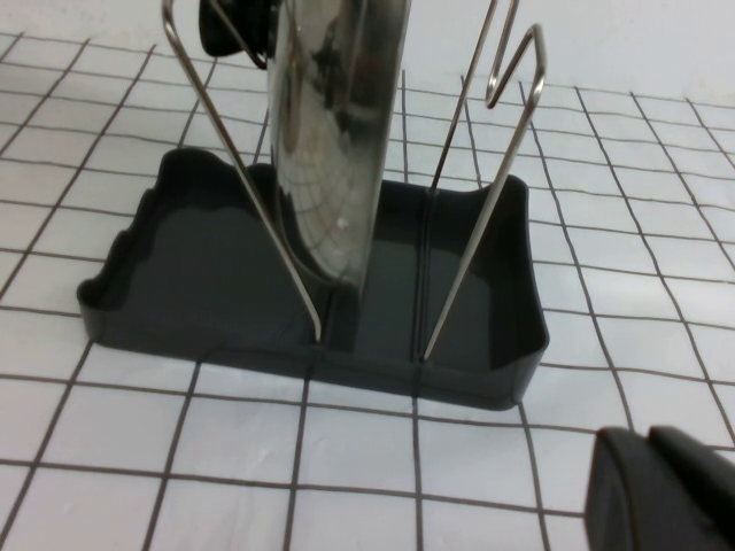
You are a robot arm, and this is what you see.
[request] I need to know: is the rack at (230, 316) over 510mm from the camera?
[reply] no
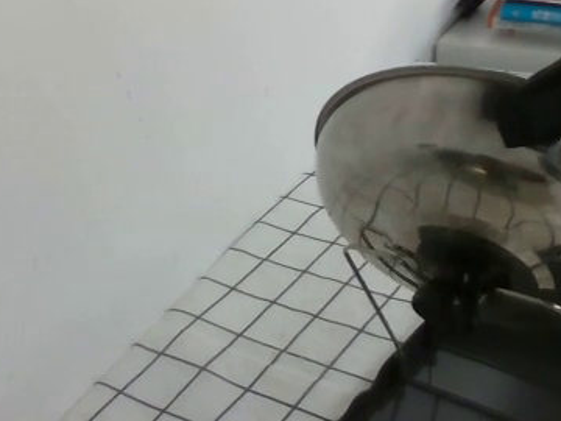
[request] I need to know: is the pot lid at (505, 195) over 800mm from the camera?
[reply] no
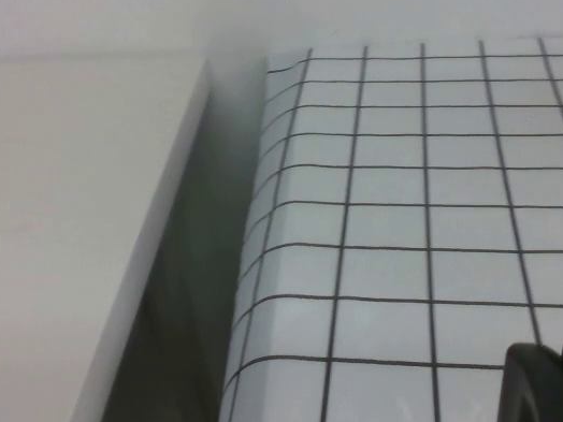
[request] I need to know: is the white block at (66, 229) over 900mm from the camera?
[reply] no
